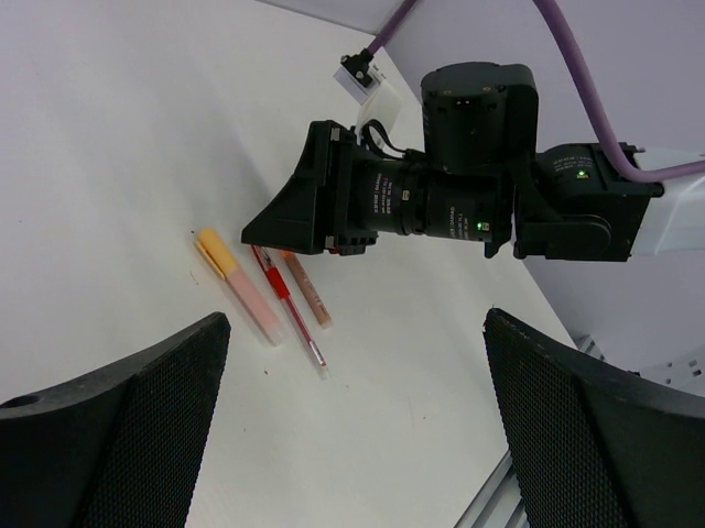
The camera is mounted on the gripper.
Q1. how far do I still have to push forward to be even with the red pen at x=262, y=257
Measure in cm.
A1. 18.5 centimeters or so.

